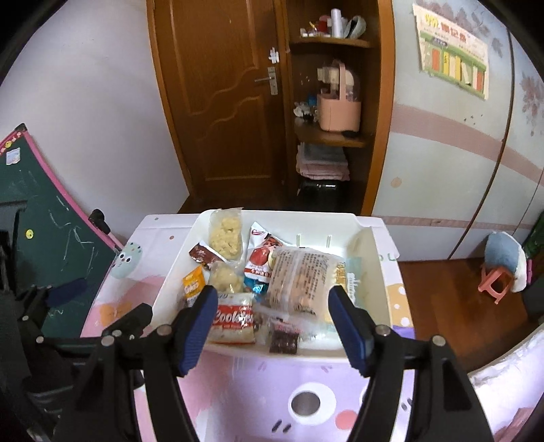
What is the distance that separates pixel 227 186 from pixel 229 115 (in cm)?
59.3

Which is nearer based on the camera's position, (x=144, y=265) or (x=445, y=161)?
(x=144, y=265)

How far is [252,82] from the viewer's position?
103.6 centimetres

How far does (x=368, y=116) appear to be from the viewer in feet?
2.13

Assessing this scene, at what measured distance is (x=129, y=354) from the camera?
0.06 m

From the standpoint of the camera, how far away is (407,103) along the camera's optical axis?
514mm

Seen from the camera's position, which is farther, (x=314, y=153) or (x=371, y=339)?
(x=314, y=153)

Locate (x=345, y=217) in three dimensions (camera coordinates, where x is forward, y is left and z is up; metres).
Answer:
(0.352, -0.129, 0.029)

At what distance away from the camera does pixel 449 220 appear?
84.1 centimetres

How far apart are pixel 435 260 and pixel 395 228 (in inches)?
20.99

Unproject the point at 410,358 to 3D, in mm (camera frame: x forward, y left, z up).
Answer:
(62, -59, -53)

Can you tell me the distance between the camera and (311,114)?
3.134 feet

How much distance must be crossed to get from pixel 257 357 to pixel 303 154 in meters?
1.09

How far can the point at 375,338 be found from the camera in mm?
74

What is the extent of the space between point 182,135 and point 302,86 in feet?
3.02

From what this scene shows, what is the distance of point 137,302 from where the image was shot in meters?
0.34

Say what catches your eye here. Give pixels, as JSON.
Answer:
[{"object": "large clear-wrapped biscuit pack", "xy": [303, 275]}]

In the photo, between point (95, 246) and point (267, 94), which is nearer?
point (95, 246)
